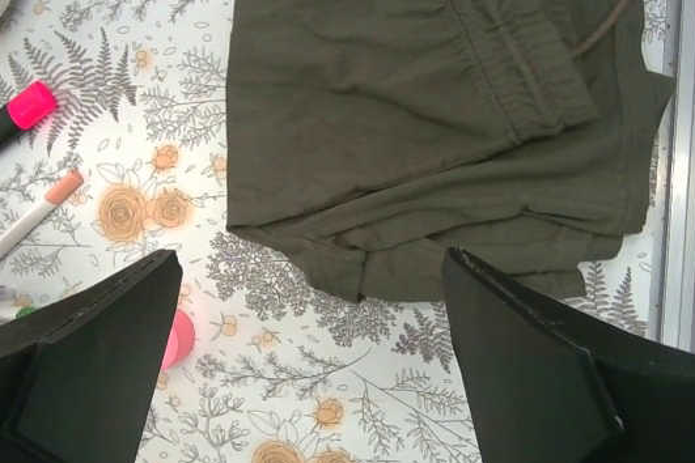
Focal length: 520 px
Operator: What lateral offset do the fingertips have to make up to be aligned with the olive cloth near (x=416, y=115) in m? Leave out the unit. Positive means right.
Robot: 0.066
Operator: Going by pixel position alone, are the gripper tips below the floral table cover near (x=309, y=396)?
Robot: no
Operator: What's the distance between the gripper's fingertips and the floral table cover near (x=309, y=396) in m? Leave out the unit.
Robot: 0.245
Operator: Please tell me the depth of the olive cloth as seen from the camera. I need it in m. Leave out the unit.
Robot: 0.330
